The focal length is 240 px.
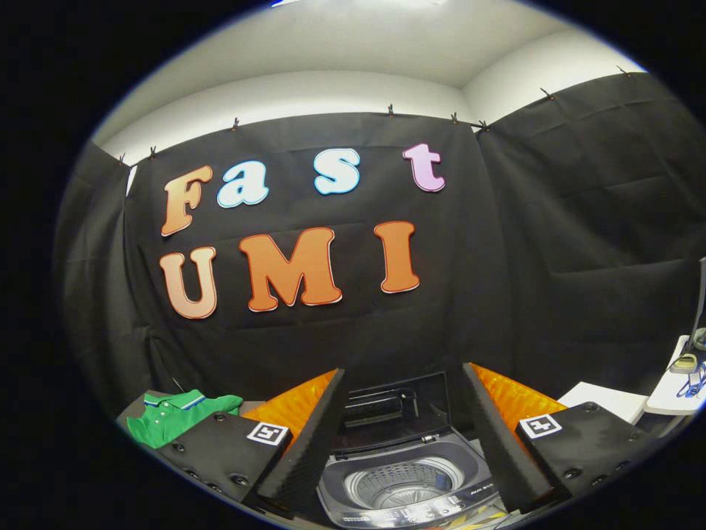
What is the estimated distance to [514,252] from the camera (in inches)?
35.47

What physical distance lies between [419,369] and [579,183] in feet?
3.66

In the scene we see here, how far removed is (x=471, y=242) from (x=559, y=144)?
0.68 metres

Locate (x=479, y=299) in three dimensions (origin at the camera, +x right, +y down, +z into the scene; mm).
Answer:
(540, 173, 929)

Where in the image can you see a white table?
(675, 386)

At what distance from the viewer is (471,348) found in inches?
36.05

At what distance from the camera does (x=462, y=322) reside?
0.92 metres

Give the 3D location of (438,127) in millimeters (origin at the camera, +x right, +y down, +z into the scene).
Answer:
(410, -857, 1037)

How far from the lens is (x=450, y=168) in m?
1.00

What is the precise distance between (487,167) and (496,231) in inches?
16.35

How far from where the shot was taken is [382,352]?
0.90 meters

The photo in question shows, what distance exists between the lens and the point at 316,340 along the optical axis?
888 millimetres

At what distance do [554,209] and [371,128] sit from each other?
0.94 meters

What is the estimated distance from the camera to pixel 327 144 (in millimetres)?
978

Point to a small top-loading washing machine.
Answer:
(404, 481)

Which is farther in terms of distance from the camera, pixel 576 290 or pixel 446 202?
pixel 446 202

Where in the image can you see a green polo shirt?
(175, 415)

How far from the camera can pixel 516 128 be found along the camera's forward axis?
791 millimetres

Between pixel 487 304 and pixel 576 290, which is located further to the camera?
pixel 487 304

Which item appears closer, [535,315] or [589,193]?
[589,193]
